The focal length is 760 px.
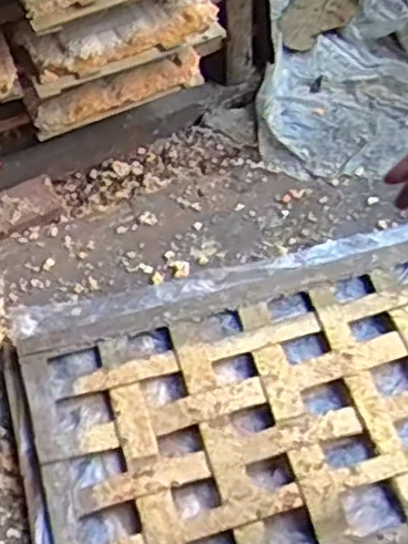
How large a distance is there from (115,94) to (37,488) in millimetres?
447

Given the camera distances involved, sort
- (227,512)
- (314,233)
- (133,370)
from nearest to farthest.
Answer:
(227,512), (133,370), (314,233)

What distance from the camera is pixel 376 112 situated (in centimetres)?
102.1

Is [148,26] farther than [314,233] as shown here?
No

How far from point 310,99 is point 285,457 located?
48.3cm

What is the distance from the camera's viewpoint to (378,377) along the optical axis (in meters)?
0.841

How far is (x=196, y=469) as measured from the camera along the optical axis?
788mm

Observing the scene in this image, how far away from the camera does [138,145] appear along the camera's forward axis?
3.400 feet

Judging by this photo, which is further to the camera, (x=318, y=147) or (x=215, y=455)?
(x=318, y=147)

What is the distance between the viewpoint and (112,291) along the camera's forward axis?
2.995 ft

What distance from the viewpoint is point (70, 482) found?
779mm

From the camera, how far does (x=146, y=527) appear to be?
2.468ft

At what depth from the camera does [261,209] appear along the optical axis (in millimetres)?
972

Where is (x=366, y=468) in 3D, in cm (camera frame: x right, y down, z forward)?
(16.1, 19.4, 78.9)

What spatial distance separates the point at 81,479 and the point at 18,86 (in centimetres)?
42.3

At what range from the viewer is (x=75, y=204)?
1002 mm

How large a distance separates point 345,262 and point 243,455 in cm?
25.6

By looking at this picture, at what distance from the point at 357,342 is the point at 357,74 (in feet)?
1.293

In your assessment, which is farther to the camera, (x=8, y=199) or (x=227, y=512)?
(x=8, y=199)

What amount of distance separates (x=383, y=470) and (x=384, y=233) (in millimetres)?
285

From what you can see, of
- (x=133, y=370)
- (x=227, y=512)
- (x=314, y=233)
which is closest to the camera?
(x=227, y=512)

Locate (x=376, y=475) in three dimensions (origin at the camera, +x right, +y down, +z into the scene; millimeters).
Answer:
(170, 201, 788)

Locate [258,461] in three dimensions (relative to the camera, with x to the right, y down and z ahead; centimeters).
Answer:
(5.5, 19.2, 80.0)
